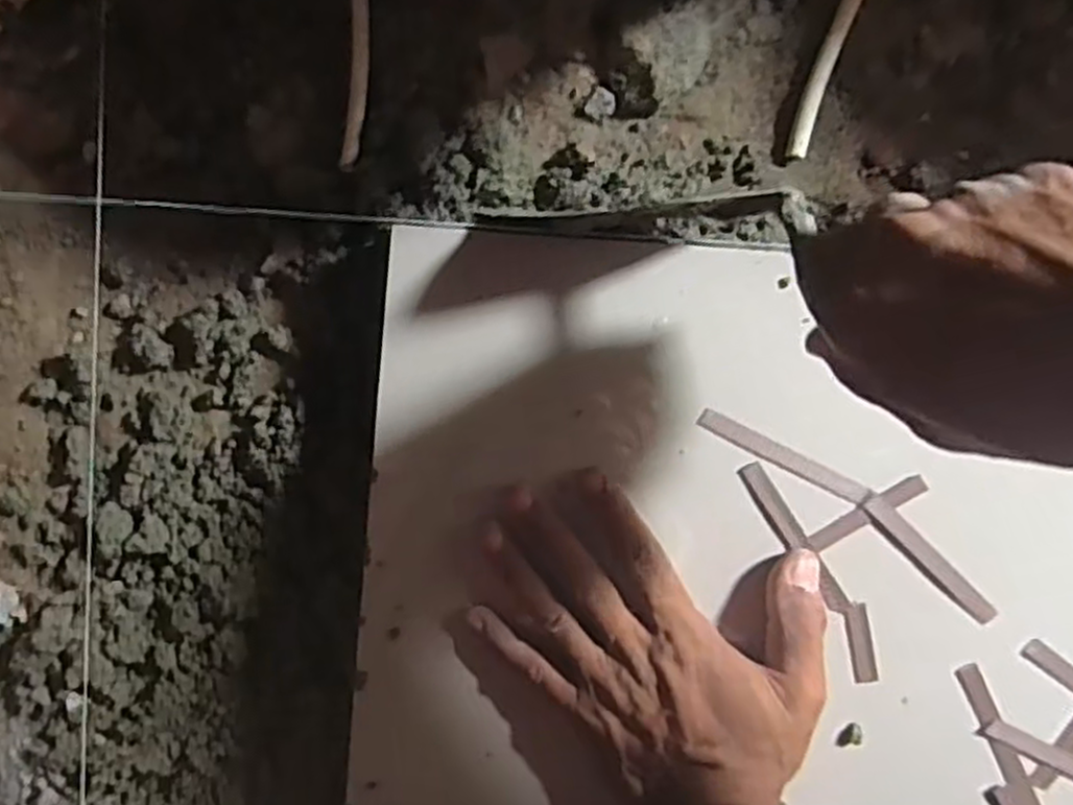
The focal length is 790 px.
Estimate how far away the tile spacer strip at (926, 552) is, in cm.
37.6
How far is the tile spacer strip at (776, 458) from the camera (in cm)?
38.4
